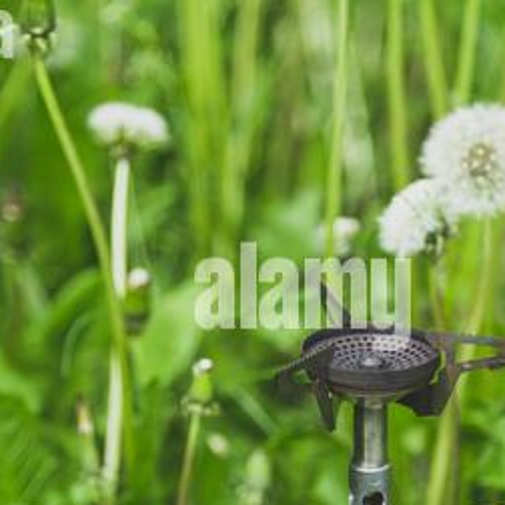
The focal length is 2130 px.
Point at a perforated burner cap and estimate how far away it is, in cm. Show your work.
Location: (371, 361)
Endpoints: (303, 353), (437, 365)
Span in pixels = √((437 − 303)² + (365 − 353)²) = 135 px
Actual span ≈ 4.2 cm
Depth = focal length × actual span ÷ span in pixels = 2130 × 4.2 ÷ 135 = 66.3 cm
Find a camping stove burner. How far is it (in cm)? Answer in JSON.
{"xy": [369, 467], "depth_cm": 68.0}
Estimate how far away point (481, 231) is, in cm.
80.9
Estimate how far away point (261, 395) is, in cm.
92.3
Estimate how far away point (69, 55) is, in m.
0.967
